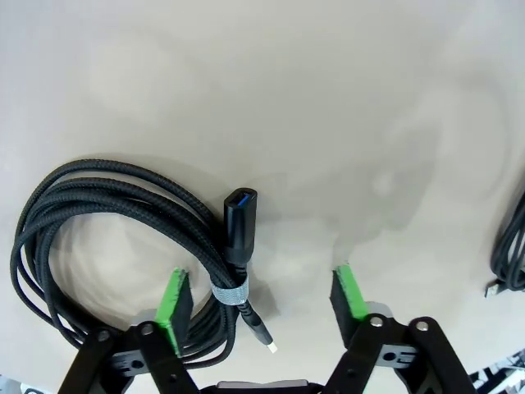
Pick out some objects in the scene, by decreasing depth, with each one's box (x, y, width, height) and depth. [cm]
1. coiled black braided cable: [491, 194, 34, 97], 17.1 cm
2. coiled black braided cable: [11, 159, 245, 210], 16.3 cm

